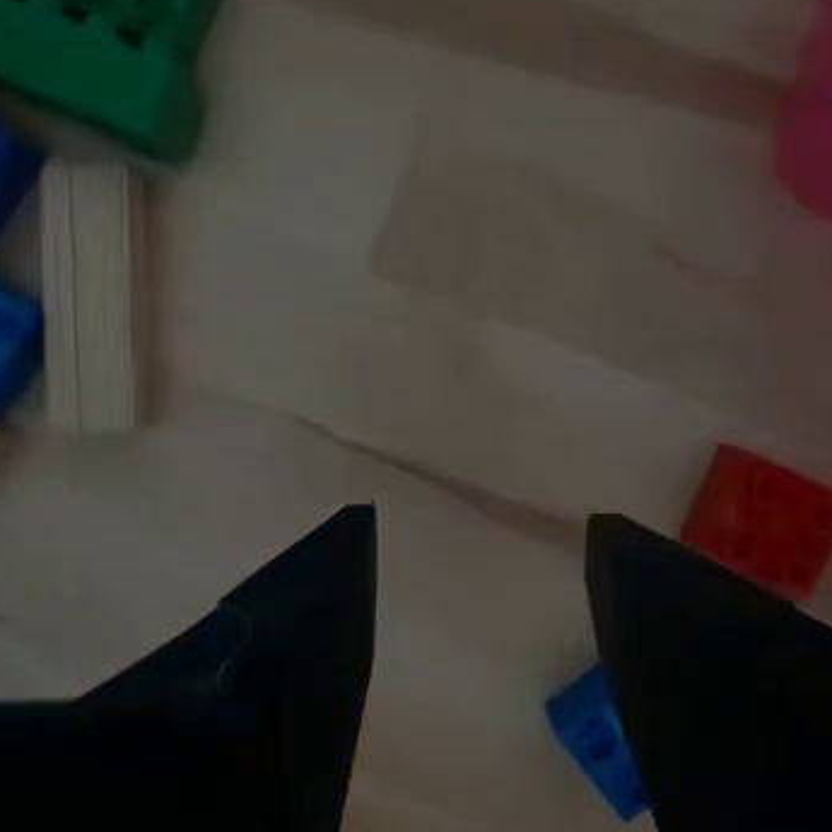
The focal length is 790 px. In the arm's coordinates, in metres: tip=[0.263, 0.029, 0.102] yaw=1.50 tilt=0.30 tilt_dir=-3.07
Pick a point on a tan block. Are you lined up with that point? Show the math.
Tan block: at (90, 290)
Where the gripper would land: (474, 440)
Gap right in the picture ~ -0.103 m
Gap up in the picture ~ 0.042 m
Picture right, in the arm's axes = (cos(yaw), sin(yaw)) = (cos(1.50), sin(1.50)) = (0.071, 0.997)
Picture up, in the arm's axes = (-sin(yaw), cos(yaw)) = (-0.997, 0.071)
Move = gap right * picture right + gap up * picture up = -0.103 * (0.071, 0.997) + 0.042 * (-0.997, 0.071) = (-0.049, -0.100) m
New position = tip + move = (0.263, 0.029) + (-0.049, -0.100) = (0.214, -0.071) m
Distance to move = sqrt((-0.049)**2 + (-0.100)**2) = 0.111 m
Lined up (within 0.02 m)? 0.111 >= 0.02, so no
